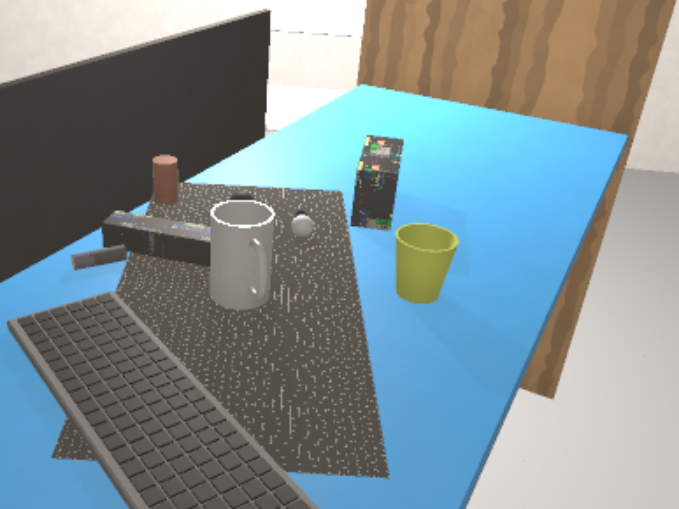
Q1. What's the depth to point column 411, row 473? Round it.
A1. 27 in.

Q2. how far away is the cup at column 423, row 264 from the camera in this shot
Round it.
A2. 36 in.

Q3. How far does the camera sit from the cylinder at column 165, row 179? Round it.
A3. 44 in.

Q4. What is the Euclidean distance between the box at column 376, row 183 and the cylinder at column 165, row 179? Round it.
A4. 12 in.

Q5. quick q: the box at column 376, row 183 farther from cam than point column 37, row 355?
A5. Yes.

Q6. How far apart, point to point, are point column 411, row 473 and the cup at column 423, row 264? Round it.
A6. 12 in.

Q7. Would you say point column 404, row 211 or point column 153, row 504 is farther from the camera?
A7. Point column 404, row 211.

